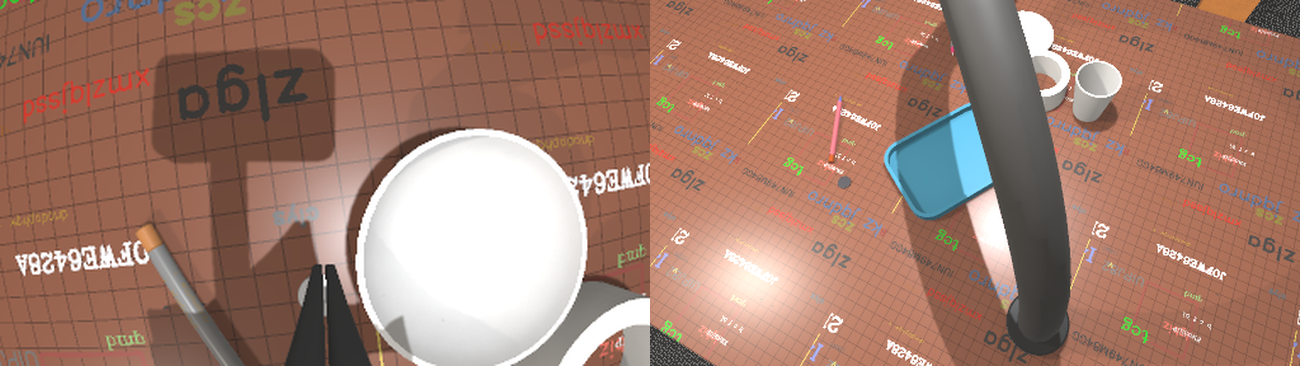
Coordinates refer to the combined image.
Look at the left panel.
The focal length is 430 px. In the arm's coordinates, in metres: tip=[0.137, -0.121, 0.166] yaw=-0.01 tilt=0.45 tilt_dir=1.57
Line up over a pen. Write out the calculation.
Pen: pixel (202, 319)
Going straight down, the gripper lands at: (323, 249)
Offset right in the picture ≈ -0.063 m
Offset up in the picture ≈ -0.035 m
Picture right, in the arm's axes = (cos(yaw), sin(yaw)) = (cos(-0.01), sin(-0.01)) = (1.000, -0.010)
Picture up, in the arm's axes = (-sin(yaw), cos(yaw)) = (0.010, 1.000)
Move = offset right × picture right + offset up × picture up = -0.063 × (1.000, -0.010) + (-0.035) × (0.010, 1.000) = (-0.063, -0.034) m
Goal = tip + move = (0.137, -0.121) + (-0.063, -0.034) = (0.074, -0.155) m
Distance to move = √((-0.063)² + (-0.034)²) = 0.072 m
Already lined up (within 0.02 m)? 0.072 ≥ 0.02, so no
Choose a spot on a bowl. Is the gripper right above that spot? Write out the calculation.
Bowl: pixel (471, 251)
Going straight down, the gripper lands at: (323, 249)
Offset right in the picture ≈ 0.077 m
Offset up in the picture ≈ -0.004 m
Picture right, in the arm's axes = (cos(yaw), sin(yaw)) = (cos(-0.01), sin(-0.01)) = (1.000, -0.010)
Picture up, in the arm's axes = (-sin(yaw), cos(yaw)) = (0.010, 1.000)
Move = offset right × picture right + offset up × picture up = 0.077 × (1.000, -0.010) + (-0.004) × (0.010, 1.000) = (0.077, -0.005) m
Goal = tip + move = (0.137, -0.121) + (0.077, -0.005) = (0.214, -0.126) m
Distance to move = √(0.077² + (-0.005)²) = 0.077 m
Lined up (within 0.02 m)? 0.077 ≥ 0.02, so no
